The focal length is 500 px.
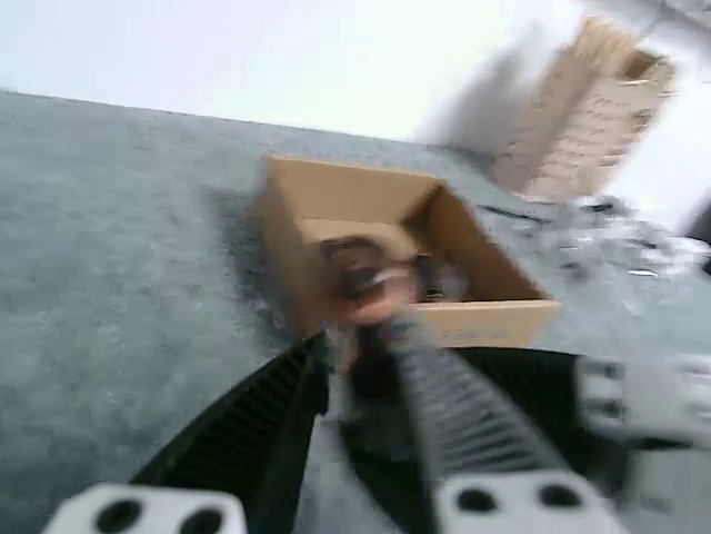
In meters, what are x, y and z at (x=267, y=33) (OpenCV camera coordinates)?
(-0.078, -0.208, 0.449)

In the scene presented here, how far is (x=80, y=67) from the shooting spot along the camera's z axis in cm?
40.8

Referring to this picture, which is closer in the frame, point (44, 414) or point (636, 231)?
point (44, 414)

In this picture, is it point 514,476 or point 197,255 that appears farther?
point 197,255

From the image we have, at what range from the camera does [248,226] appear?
0.35 metres

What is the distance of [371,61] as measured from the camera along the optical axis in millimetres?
513

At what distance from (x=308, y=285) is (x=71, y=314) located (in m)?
0.12

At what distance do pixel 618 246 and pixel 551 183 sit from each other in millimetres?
122

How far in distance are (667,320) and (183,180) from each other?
435mm

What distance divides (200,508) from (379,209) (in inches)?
13.81

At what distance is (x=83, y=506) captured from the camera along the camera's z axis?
7.2 centimetres

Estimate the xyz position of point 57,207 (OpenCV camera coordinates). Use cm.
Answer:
(-17.8, -3.6, 30.1)

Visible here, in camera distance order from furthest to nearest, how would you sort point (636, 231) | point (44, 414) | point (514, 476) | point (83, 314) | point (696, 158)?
point (696, 158) → point (636, 231) → point (83, 314) → point (44, 414) → point (514, 476)

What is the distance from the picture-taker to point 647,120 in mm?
569

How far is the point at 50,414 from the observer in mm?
207

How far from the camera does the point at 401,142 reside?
59.6 cm

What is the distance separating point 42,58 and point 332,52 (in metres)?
0.25

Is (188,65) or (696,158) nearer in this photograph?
(188,65)

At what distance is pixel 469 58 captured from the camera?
1.846 feet

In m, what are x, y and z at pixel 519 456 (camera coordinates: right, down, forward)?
(0.027, 0.031, 0.083)

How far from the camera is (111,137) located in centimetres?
37.9

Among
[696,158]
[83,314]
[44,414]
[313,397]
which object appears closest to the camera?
[313,397]

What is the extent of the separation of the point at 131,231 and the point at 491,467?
0.28m
